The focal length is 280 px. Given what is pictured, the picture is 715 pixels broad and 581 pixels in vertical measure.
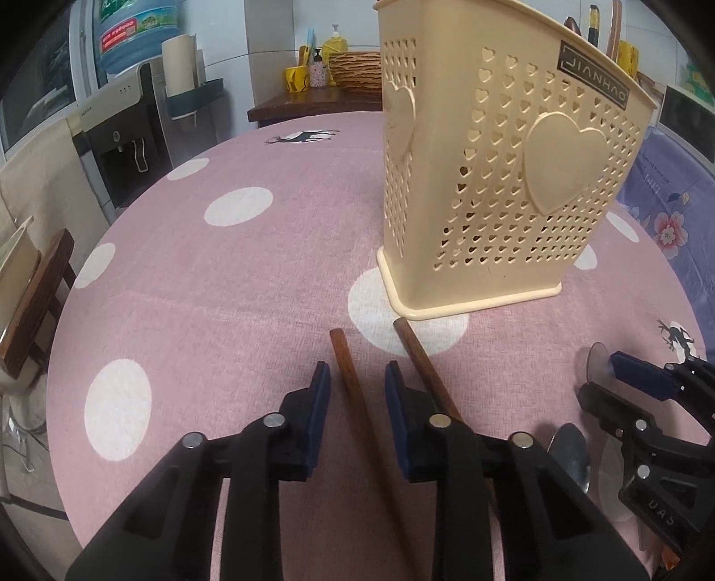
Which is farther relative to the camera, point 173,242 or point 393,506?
point 173,242

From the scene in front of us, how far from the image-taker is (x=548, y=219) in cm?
10.6

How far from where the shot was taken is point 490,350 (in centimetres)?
13.7

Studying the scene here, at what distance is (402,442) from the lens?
0.235 ft

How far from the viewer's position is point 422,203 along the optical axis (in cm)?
9.7

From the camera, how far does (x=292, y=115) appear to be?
0.603 m

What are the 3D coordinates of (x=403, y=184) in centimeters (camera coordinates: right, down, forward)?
(1.9, -4.8, 10.7)

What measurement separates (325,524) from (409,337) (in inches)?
3.89

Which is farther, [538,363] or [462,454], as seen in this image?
[538,363]

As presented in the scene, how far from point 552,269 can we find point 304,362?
0.157 m

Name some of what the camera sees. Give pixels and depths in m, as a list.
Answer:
- bench (233, 277): 0.173 m

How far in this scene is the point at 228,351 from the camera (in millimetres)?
137

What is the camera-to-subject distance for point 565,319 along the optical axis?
148 mm

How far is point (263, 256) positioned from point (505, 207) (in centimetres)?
15.5

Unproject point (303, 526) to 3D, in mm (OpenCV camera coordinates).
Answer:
(-23, 95, 84)

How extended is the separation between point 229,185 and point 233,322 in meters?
0.196

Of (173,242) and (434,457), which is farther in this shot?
(173,242)

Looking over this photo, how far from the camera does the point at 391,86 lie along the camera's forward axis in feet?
0.287
